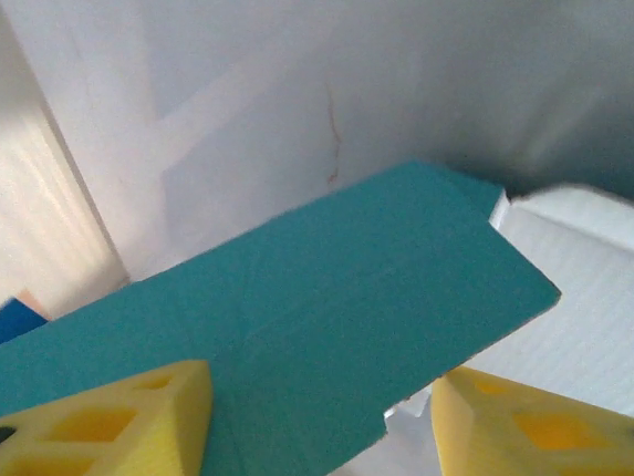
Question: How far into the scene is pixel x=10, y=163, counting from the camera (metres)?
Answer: About 0.378 m.

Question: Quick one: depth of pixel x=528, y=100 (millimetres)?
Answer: Around 102 mm.

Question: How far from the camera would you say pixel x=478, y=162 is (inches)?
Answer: Pixel x=478, y=162 sits about 4.9 in away.

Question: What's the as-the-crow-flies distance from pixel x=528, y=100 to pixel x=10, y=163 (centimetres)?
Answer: It's about 42.4 cm.

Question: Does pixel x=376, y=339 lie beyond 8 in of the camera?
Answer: no

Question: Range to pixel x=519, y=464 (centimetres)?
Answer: About 5.8 cm.

